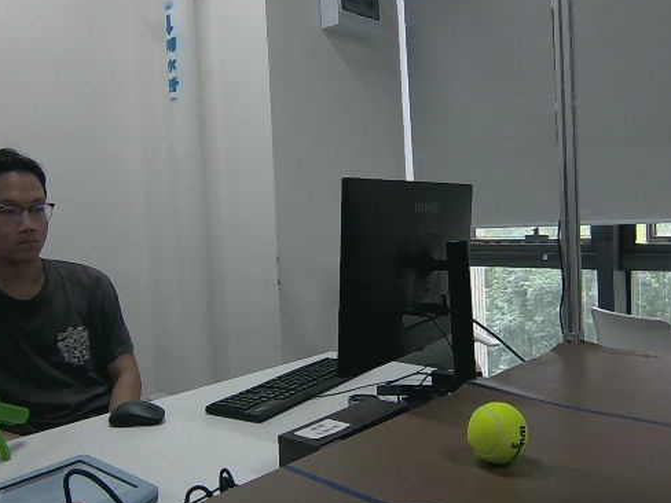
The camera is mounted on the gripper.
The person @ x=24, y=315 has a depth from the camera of 5 ft.
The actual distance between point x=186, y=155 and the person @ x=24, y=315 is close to 4 ft.
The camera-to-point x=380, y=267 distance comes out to 3 ft.
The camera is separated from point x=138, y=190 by 9 ft.
